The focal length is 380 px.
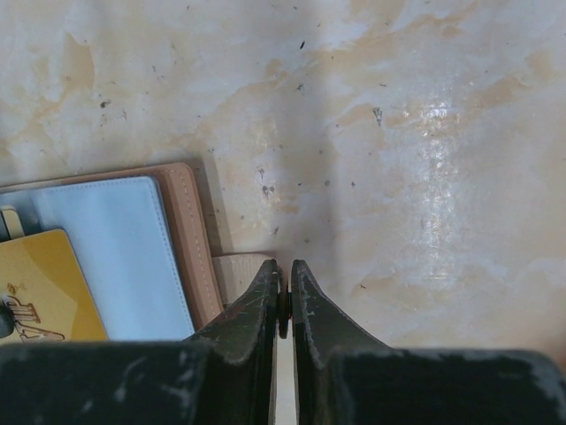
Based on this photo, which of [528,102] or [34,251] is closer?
[528,102]

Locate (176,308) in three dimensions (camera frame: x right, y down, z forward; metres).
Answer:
(-0.047, 0.042, 0.169)

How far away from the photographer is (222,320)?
0.286ft

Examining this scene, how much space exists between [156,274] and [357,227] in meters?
0.087

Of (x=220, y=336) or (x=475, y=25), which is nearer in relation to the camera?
(x=220, y=336)

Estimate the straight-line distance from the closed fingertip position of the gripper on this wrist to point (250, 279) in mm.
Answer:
26

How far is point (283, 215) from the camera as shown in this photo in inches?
6.21

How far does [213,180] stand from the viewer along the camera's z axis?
0.518ft

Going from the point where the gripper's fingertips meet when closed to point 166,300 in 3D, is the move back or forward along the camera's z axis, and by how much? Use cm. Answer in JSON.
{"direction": "forward", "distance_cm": 2.0}

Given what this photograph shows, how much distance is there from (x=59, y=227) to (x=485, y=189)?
0.177 meters

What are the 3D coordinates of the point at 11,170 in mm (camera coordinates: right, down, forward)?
(-118, -18, 170)

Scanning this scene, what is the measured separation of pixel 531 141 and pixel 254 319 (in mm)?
121

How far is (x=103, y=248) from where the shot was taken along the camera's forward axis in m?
0.167

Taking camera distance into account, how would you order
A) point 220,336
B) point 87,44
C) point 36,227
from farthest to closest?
1. point 36,227
2. point 87,44
3. point 220,336

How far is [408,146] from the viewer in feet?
0.470

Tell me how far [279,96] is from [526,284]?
124 millimetres

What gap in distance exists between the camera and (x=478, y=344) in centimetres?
16.1

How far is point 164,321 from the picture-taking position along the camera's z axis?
0.566 ft

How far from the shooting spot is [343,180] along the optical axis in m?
0.150

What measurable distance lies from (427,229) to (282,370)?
0.093 m

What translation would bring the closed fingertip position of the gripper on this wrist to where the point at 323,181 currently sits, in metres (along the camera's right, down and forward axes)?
(0.014, -0.034, 0.003)

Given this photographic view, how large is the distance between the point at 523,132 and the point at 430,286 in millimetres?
69

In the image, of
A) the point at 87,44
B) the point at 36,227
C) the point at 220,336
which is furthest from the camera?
the point at 36,227

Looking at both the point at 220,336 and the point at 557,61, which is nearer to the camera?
the point at 220,336

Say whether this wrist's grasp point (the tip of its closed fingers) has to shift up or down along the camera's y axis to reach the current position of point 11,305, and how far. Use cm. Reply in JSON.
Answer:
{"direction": "down", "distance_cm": 1.8}

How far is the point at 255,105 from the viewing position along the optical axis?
0.484 feet

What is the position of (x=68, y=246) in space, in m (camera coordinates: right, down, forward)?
(-0.094, 0.015, 0.170)
